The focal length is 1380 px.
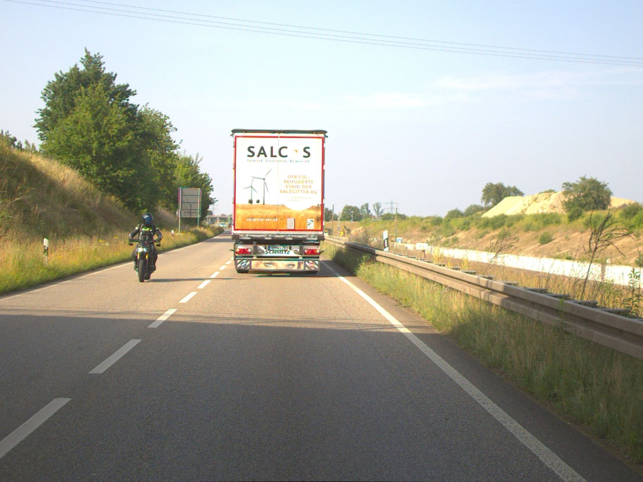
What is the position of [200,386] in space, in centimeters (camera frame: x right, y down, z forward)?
(-114, 135, 1289)

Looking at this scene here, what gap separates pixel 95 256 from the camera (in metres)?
43.0

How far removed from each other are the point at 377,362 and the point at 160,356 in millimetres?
2490

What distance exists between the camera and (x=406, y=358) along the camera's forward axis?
50.9 feet

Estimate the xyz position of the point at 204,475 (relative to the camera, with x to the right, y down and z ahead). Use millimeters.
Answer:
(-716, 1425, 8410)

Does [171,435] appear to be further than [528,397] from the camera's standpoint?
No

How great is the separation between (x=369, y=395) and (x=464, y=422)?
5.68 ft

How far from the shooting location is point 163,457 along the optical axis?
29.6 feet

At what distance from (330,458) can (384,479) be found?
0.73 m

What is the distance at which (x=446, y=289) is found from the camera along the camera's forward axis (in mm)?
25127

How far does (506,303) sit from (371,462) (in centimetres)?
883

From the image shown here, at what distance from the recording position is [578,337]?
39.8ft

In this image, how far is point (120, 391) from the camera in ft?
40.6

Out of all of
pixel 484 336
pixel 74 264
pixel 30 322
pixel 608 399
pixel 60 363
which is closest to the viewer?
pixel 608 399

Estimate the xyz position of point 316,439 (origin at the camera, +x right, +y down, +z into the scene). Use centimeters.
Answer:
(-4, 141, 983)

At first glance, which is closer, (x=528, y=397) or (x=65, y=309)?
(x=528, y=397)

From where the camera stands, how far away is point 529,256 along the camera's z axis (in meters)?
18.2

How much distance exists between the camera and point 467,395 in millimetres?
12320

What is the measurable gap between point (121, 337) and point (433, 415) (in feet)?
25.1

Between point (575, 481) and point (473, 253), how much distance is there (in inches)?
604

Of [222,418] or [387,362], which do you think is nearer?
[222,418]

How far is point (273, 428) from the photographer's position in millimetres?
10315

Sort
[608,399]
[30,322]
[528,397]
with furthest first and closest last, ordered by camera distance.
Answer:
[30,322]
[528,397]
[608,399]
